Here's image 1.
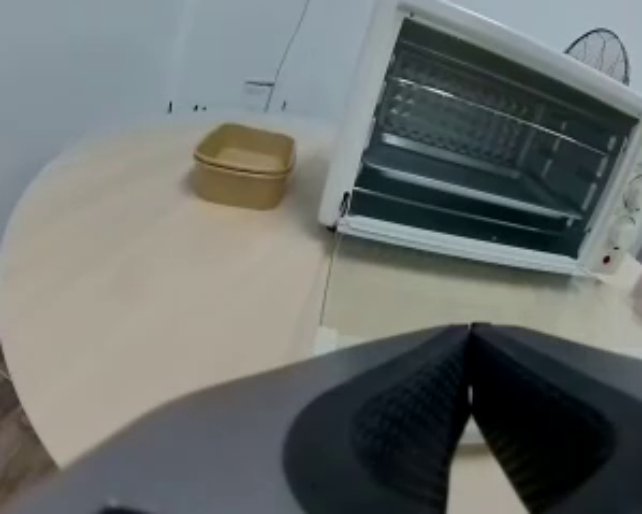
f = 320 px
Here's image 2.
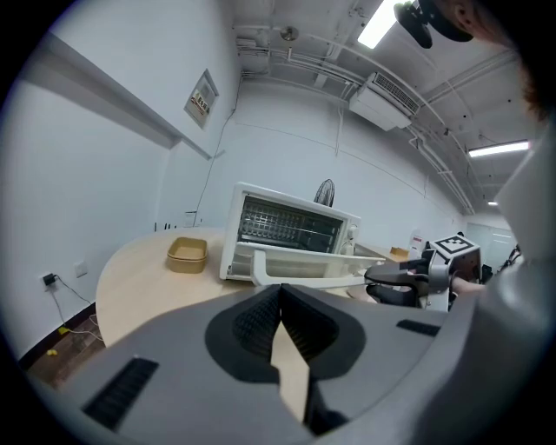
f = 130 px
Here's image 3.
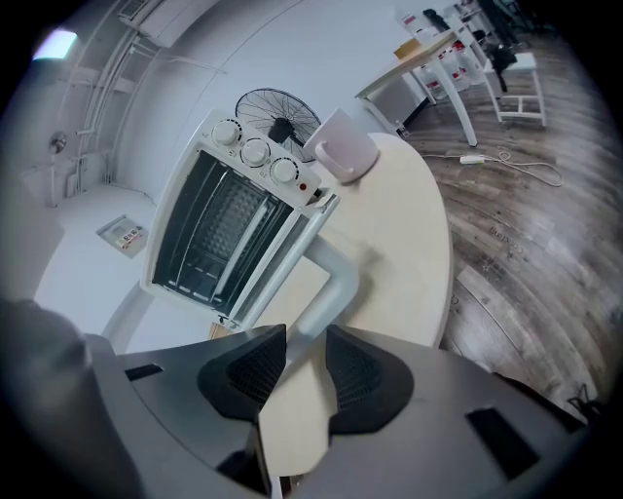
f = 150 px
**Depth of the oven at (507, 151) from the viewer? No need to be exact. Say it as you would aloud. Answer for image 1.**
Four hundred ninety-three millimetres

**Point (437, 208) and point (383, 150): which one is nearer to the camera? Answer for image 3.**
Point (437, 208)

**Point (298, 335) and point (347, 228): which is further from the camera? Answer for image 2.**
Point (347, 228)

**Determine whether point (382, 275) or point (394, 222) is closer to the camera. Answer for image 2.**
Point (382, 275)

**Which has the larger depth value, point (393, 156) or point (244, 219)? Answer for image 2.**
Point (393, 156)

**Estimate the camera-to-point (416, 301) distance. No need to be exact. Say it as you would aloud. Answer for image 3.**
Seventy-four millimetres

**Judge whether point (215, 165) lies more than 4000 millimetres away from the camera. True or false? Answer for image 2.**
False

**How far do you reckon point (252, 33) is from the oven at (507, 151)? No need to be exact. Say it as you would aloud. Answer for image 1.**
One thousand four hundred nine millimetres

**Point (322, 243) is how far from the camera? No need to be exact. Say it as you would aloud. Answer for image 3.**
One hundred seven millimetres

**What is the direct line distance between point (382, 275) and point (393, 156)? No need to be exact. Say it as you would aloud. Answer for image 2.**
Two thousand nine hundred eighty-nine millimetres

